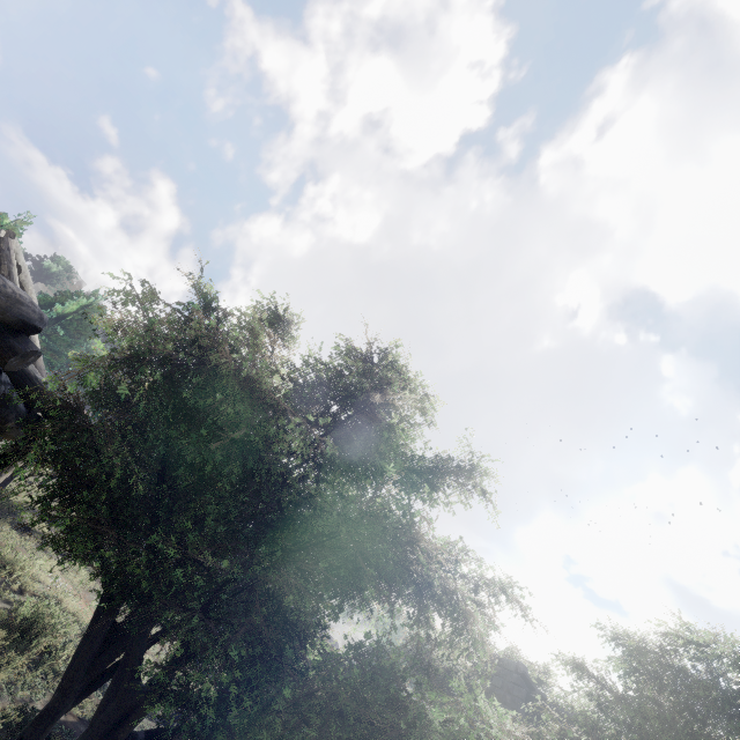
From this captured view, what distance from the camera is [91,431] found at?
14.4 ft

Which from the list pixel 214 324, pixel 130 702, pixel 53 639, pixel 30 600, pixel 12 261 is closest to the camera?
pixel 214 324

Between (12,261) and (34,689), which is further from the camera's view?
(12,261)

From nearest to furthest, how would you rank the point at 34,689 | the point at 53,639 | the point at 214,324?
the point at 214,324
the point at 34,689
the point at 53,639

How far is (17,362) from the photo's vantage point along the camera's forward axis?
189 inches

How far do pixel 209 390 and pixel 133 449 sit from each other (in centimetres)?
146

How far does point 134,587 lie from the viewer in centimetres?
429

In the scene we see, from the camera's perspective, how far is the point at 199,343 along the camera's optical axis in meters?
3.96

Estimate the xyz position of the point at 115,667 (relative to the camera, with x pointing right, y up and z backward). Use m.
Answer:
(-3.60, -4.20, -5.22)

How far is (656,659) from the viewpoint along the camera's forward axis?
671 cm

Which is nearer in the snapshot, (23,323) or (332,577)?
(332,577)

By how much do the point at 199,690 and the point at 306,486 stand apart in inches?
81.5

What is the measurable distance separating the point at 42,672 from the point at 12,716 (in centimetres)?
219

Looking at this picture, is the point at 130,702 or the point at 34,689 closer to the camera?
the point at 130,702

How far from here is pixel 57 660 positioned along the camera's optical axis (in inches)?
384

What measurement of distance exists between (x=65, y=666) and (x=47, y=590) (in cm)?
399

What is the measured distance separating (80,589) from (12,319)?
55.1 feet

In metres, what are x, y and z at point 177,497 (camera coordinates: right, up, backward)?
(-2.52, -1.67, -4.85)

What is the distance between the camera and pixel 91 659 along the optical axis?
4988 mm

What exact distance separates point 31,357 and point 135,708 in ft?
14.8

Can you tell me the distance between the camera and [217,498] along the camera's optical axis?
13.6 feet

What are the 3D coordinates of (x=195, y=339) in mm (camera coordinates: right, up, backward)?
(-1697, 299, -3607)

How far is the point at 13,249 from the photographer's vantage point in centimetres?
1273
